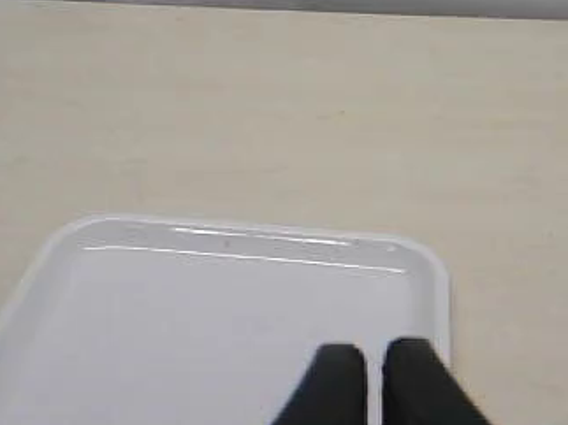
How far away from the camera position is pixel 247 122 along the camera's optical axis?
1.722 ft

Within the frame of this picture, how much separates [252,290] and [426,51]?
0.935 ft

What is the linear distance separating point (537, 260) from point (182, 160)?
0.664 ft

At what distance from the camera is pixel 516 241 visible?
421 millimetres

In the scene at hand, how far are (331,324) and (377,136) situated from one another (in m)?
0.166

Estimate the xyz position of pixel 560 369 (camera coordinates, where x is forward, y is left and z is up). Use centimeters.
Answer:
(35.1, -11.3, -6.5)

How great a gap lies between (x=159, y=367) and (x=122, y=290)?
2.07 inches

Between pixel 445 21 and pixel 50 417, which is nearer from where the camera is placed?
pixel 50 417

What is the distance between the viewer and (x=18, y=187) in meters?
0.470

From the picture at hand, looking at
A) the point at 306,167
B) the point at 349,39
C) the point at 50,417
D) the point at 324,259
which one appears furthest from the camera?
the point at 349,39

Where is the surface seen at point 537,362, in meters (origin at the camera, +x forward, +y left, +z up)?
(0.354, -0.105, -0.062)

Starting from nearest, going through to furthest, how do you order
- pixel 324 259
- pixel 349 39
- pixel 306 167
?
pixel 324 259 → pixel 306 167 → pixel 349 39

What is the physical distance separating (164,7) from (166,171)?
0.250m

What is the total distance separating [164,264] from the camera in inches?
16.21

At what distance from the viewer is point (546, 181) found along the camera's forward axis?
18.30 inches

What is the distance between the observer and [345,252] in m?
0.406

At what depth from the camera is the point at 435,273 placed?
15.19 inches

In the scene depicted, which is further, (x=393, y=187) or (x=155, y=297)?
(x=393, y=187)

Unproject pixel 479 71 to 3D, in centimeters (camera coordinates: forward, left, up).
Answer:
(58.1, -13.3, 9.6)

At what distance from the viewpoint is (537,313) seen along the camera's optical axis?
37.9 cm

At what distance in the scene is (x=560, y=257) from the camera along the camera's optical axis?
0.411 metres

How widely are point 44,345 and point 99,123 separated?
189 mm

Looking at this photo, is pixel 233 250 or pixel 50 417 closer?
pixel 50 417
